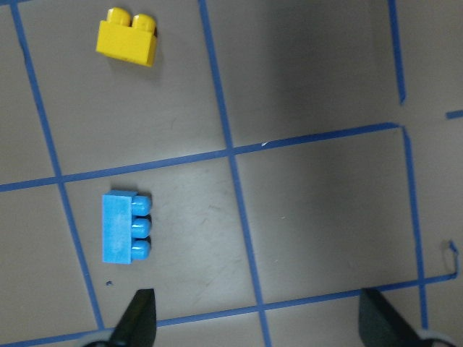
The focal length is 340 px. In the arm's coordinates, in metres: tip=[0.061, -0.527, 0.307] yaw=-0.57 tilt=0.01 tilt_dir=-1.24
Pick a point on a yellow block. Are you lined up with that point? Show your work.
Yellow block: at (121, 41)
Where the gripper would land: (242, 189)
Error right in the image ≈ -0.144 m
Error up in the image ≈ 0.192 m
Image right, in the arm's axes = (cos(yaw), sin(yaw)) = (cos(-0.57), sin(-0.57)) = (0.842, -0.540)
Image up, in the arm's axes = (-sin(yaw), cos(yaw)) = (0.540, 0.842)
Move = error right × image right + error up × image up = -0.144 × (0.842, -0.540) + 0.192 × (0.540, 0.842) = (-0.018, 0.239) m
Target = tip + move = (0.061, -0.527) + (-0.018, 0.239) = (0.043, -0.288) m
Length of the move = √((-0.018)² + 0.239²) = 0.240 m
Lined up (within 0.02 m)? 0.240 ≥ 0.02, so no
